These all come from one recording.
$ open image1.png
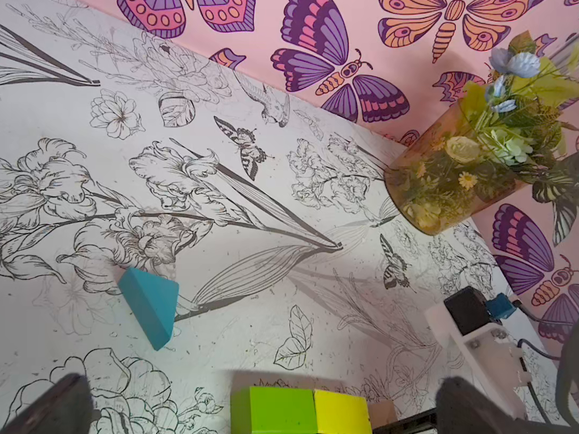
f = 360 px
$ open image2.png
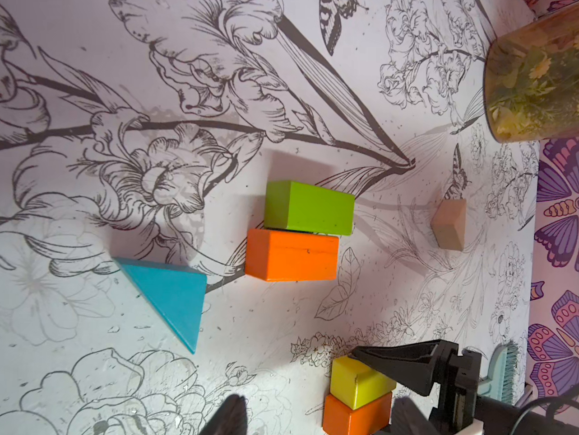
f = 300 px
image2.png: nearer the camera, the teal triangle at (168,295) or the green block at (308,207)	the teal triangle
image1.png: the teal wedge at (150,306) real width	4 cm
